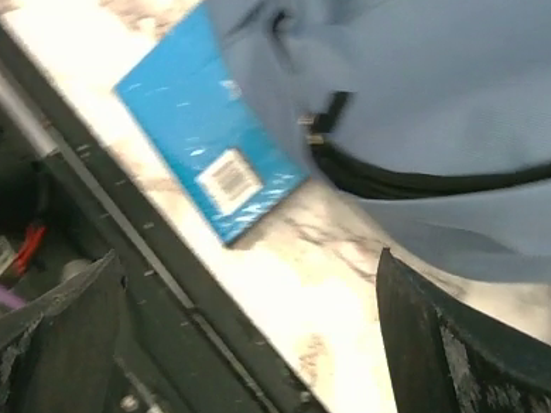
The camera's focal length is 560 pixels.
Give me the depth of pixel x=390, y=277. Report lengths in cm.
The camera is 13.3 centimeters from pixel x=390, y=277.
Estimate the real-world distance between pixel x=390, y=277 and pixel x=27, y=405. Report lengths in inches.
I get 3.2 inches.
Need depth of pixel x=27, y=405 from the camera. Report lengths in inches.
That's 3.6 inches.
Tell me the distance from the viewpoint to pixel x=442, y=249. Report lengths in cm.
Somewhere near 28.5 centimeters.
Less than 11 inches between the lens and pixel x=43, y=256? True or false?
False
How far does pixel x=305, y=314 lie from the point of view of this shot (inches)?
That's 14.8 inches.
